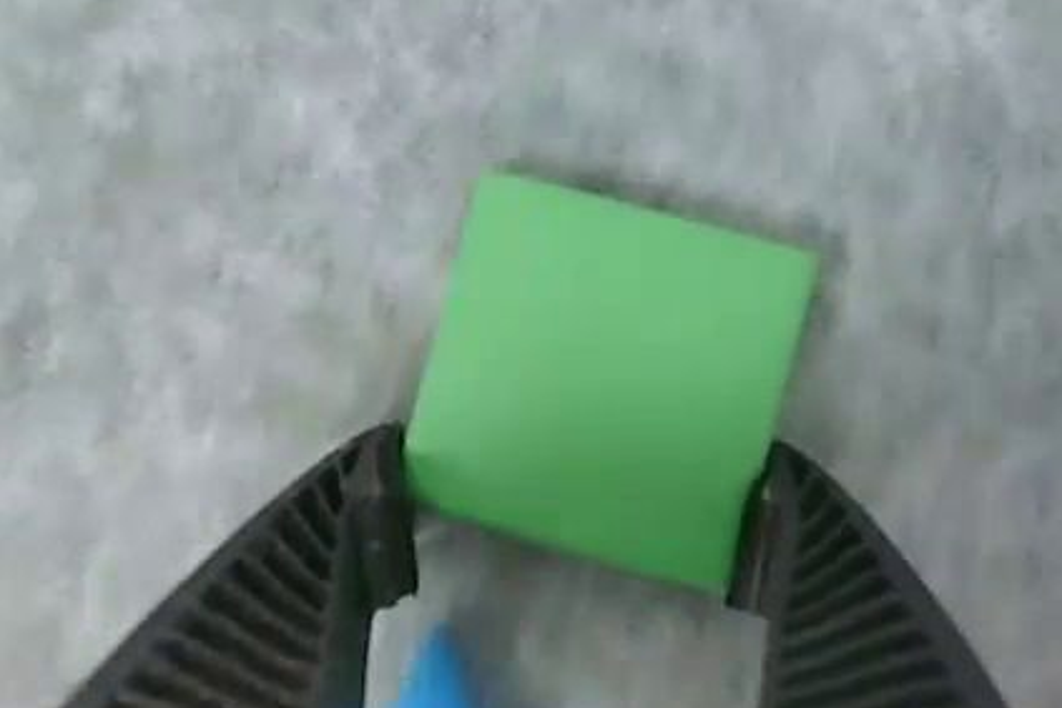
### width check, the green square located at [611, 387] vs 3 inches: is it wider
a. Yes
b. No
b

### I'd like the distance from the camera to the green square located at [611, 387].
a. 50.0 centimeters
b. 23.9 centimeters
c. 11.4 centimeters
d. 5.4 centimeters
c

